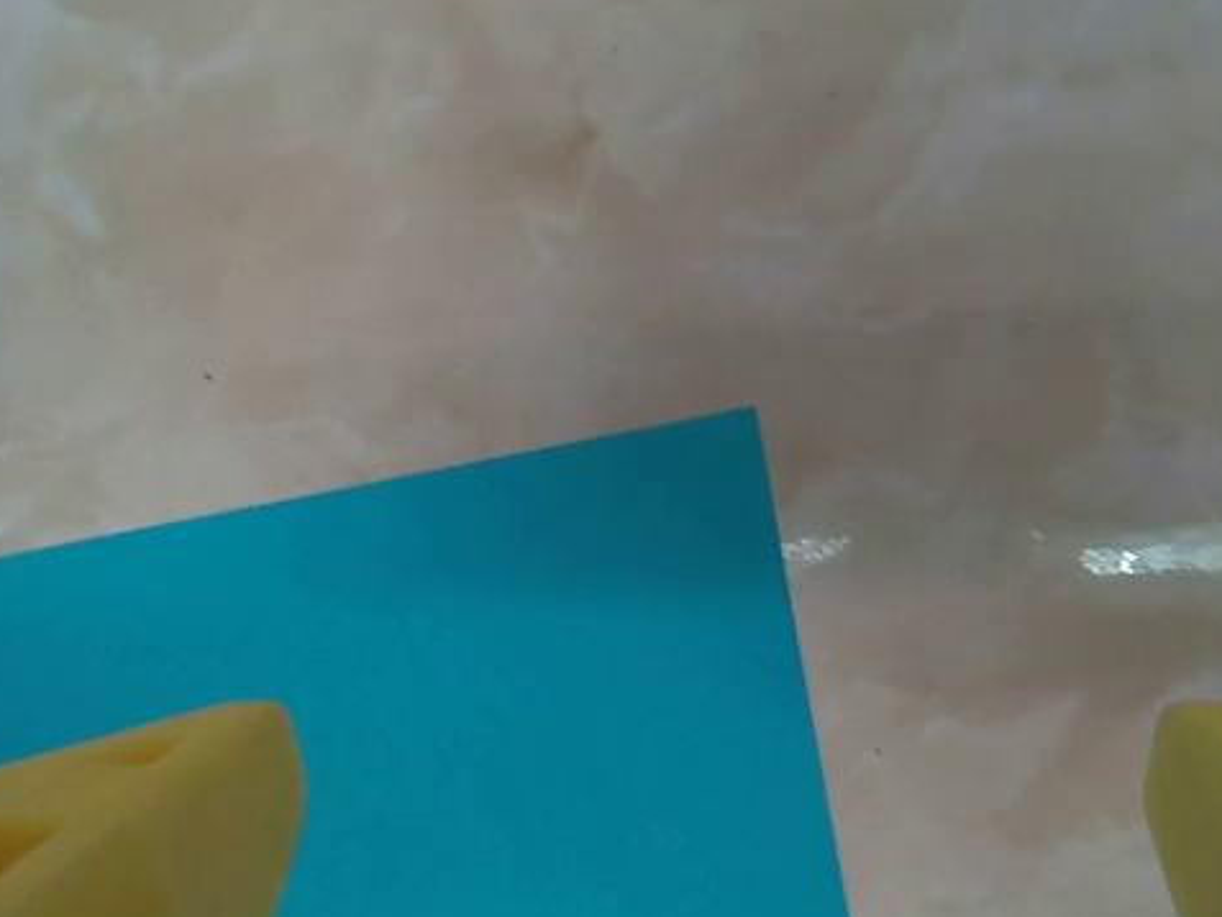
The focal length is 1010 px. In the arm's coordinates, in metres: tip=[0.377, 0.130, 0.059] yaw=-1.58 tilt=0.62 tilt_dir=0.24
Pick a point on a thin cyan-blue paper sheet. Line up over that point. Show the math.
Thin cyan-blue paper sheet: at (529, 654)
Going straight down, the gripper lands at: (784, 676)
Offset right in the picture ≈ -0.037 m
Offset up in the picture ≈ 0.002 m
Picture right, in the arm's axes = (cos(yaw), sin(yaw)) = (cos(-1.58), sin(-1.58)) = (-0.009, -1.000)
Picture up, in the arm's axes = (-sin(yaw), cos(yaw)) = (1.000, -0.009)
Move = offset right × picture right + offset up × picture up = -0.037 × (-0.009, -1.000) + 0.002 × (1.000, -0.009) = (0.002, 0.037) m
New position = tip + move = (0.377, 0.130) + (0.002, 0.037) = (0.379, 0.167) m
Length of the move = √(0.002² + 0.037²) = 0.037 m
Lined up to begin with (within 0.02 m)? 0.037 ≥ 0.02, so no
